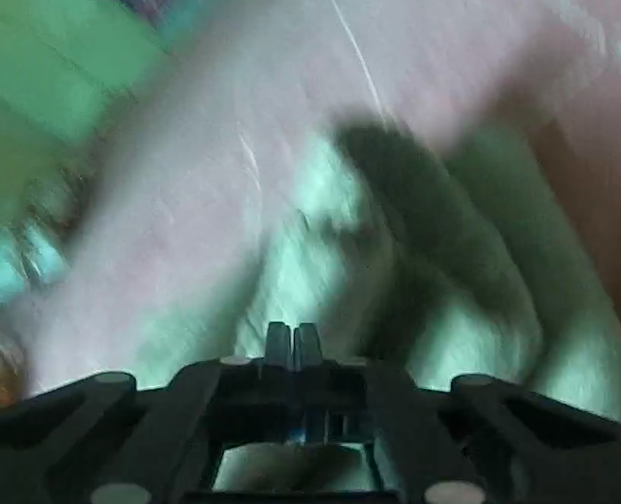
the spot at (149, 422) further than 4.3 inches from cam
no

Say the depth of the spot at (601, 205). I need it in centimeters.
21.4 centimeters

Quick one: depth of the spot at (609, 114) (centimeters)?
23.4 centimeters

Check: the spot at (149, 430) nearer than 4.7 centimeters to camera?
no

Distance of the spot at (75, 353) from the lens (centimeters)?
71.5 centimeters

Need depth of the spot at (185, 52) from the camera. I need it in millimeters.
1220 millimeters

